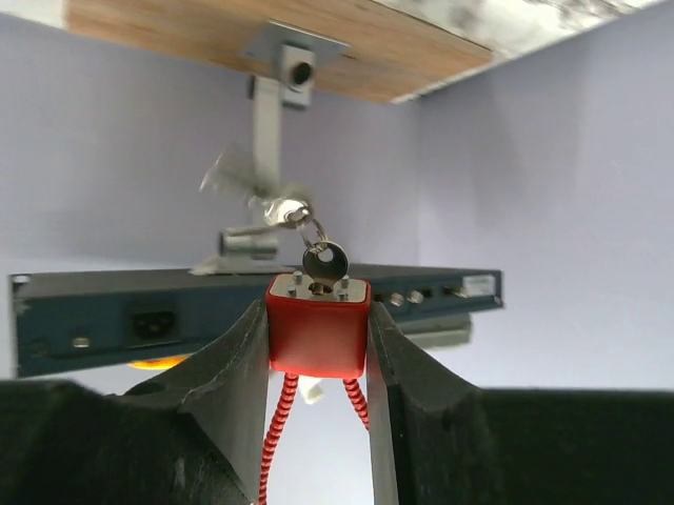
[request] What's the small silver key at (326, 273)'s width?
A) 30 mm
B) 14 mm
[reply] B
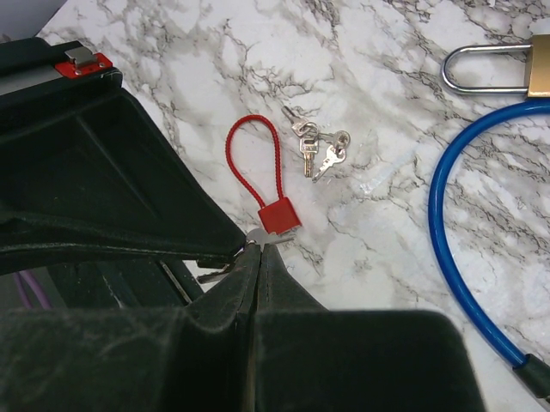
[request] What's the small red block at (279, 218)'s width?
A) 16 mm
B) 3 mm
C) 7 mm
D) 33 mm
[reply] D
